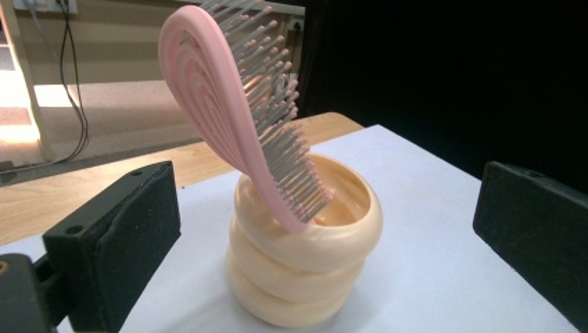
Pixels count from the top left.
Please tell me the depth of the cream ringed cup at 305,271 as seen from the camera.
Approximately 0.188 metres.
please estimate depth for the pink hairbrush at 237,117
It's 0.098 metres away.
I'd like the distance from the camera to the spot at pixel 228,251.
Roughly 0.235 metres from the viewpoint.
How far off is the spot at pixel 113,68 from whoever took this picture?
It's roughly 1.252 metres from the lens.
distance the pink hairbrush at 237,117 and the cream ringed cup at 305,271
Estimated: 0.125 metres.
